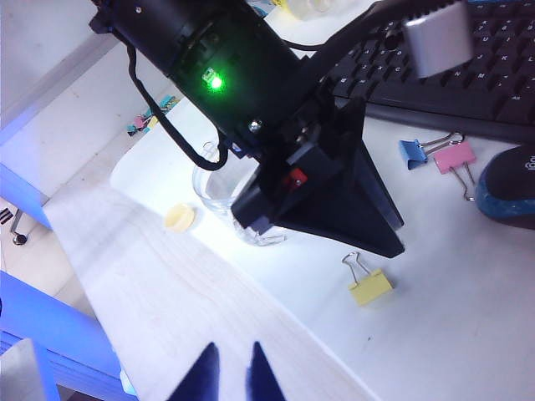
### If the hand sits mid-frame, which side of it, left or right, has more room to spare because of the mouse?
left

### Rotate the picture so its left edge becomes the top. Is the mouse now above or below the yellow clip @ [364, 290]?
below

